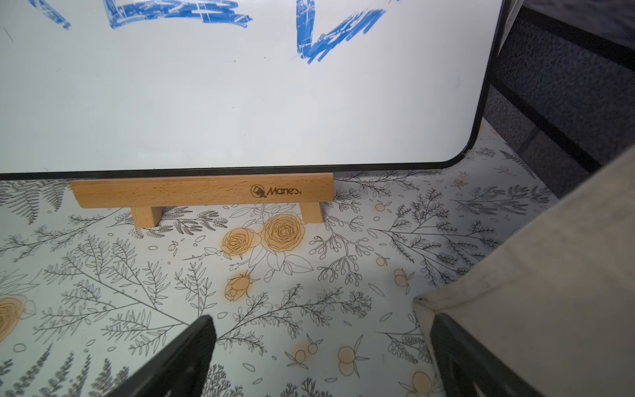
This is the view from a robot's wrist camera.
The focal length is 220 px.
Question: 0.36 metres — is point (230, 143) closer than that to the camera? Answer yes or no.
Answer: yes

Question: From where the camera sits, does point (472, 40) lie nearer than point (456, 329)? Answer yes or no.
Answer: no

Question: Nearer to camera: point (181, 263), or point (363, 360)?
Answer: Point (363, 360) is nearer the lens.

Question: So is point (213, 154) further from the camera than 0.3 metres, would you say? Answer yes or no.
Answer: no

